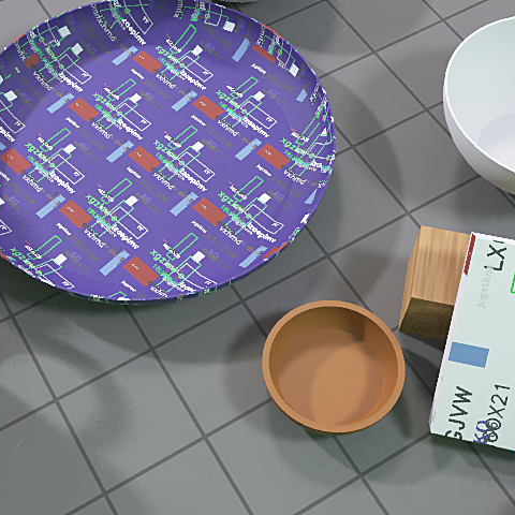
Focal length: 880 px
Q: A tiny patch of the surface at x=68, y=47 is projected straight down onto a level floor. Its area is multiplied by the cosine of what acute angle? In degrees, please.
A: About 34°
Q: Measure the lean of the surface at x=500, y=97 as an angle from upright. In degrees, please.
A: About 44°
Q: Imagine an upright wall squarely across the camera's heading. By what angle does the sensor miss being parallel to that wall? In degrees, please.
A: About 60°
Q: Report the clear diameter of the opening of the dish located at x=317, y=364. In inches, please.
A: About 3 inches
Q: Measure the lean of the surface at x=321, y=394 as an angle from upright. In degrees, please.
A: About 90°
